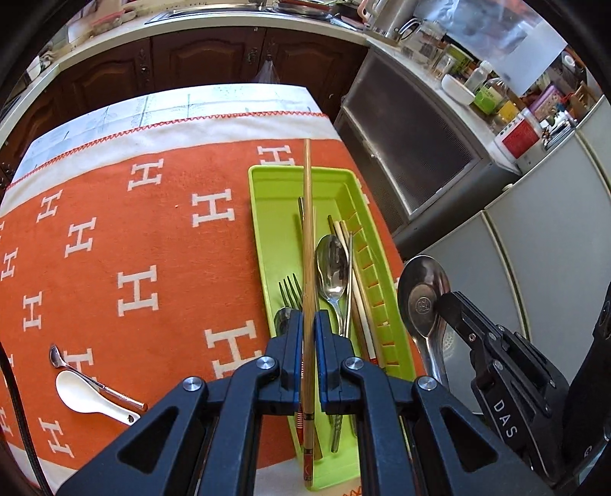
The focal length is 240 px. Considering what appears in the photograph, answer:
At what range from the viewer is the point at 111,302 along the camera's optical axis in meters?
0.168

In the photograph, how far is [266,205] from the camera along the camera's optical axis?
253 mm

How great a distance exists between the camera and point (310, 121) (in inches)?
13.63

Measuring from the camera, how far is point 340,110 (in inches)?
32.20

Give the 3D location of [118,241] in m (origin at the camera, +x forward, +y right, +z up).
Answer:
(0.192, -0.197, 0.019)

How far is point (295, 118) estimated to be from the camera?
340 millimetres

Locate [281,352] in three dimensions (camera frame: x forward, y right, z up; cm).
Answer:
(8.7, -0.9, -3.7)

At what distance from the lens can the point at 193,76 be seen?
1.741 ft

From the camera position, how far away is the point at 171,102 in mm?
297

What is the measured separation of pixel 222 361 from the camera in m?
0.182

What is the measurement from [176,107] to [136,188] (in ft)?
0.625

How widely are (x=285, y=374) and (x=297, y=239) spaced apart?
18.3 centimetres

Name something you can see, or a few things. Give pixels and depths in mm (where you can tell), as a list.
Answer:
- orange H-patterned cloth (153,229): 209 mm
- small metal spoon (57,355)
- white ceramic spoon (82,393)
- lime-green utensil tray (264,229)
- long wooden chopstick (307,229)
- fork (290,292): 223 mm

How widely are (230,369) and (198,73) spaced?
83.5 centimetres

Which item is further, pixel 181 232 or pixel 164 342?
pixel 181 232

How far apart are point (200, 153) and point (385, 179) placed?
1.903 ft

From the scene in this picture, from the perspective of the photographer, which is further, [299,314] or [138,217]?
[138,217]

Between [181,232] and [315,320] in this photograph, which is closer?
[315,320]
